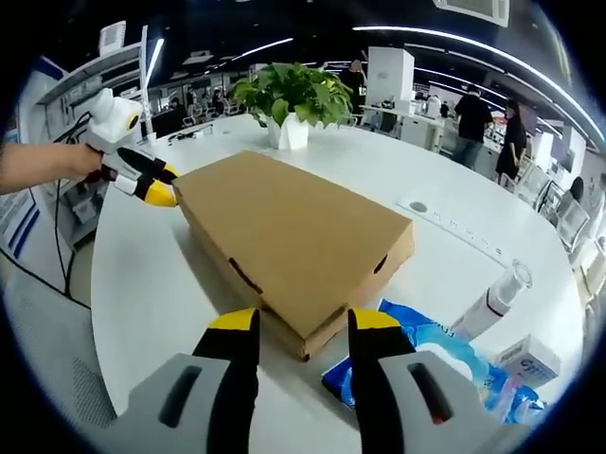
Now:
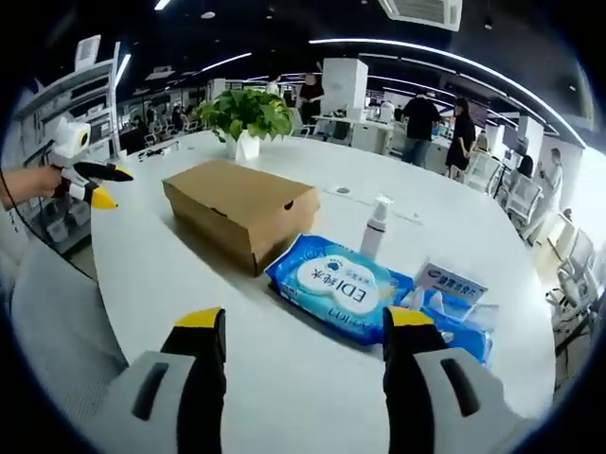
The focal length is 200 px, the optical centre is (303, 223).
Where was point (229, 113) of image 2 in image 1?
[271, 91]
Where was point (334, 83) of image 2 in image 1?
[380, 73]
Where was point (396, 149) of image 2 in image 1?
[446, 149]
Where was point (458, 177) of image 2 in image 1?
[507, 186]
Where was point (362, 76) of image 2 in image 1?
[408, 67]
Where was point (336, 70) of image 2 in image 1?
[382, 60]
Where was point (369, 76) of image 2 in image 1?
[415, 68]
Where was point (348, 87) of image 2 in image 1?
[395, 78]
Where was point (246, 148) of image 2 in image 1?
[292, 135]
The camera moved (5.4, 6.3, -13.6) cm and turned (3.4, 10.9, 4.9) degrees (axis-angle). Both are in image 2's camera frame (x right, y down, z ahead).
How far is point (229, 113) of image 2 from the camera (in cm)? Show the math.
In image 1: (271, 91)
Lens distortion: too large to triangulate
Estimated depth ≈ 59.4 cm
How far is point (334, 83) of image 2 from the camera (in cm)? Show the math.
In image 1: (380, 73)
Lens distortion: too large to triangulate
Estimated depth ≈ 447.4 cm
